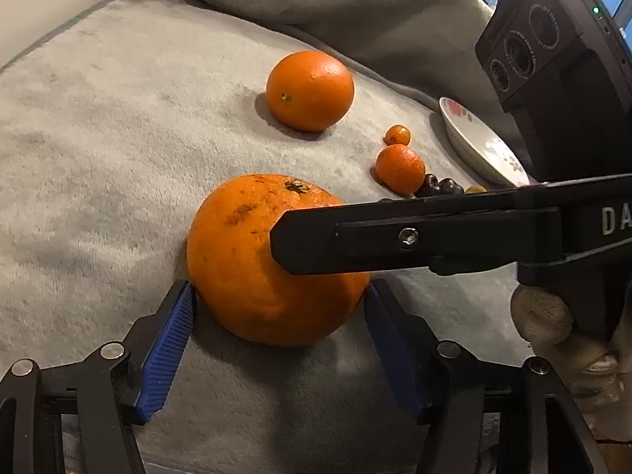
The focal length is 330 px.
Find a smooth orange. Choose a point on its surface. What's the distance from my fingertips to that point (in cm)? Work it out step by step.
Where the fingertips would meet: pixel (278, 285), depth ≈ 13.1 cm
Smooth orange: pixel (310, 90), depth ≈ 22.0 cm
Ahead = object depth - fingertip depth = 22.0 - 13.1 = 8.9 cm
Right of the fingertips ≈ 2.2 cm
Down from the fingertips ≈ -11.2 cm
Total distance = √(ahead² + right² + down²) = √(8.9² + 2.2² + (-11.2)²) = 14.5 cm
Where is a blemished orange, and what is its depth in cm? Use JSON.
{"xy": [270, 262], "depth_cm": 9.9}
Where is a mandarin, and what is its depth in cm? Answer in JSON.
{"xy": [399, 169], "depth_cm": 23.1}
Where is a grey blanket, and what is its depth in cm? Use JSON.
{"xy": [61, 123], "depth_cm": 15.1}
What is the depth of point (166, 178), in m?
0.16
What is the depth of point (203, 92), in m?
0.23
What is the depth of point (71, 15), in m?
0.23
